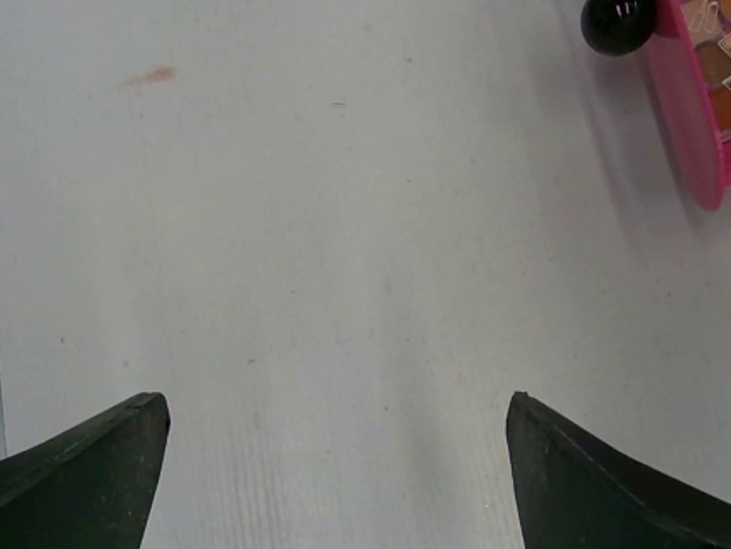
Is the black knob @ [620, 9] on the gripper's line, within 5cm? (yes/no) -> no
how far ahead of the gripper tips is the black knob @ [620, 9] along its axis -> About 18.8cm, forward only.
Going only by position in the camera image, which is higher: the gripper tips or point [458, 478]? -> In the camera image, the gripper tips appear higher than point [458, 478].
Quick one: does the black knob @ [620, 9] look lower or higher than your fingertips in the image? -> The black knob @ [620, 9] is higher in the image.
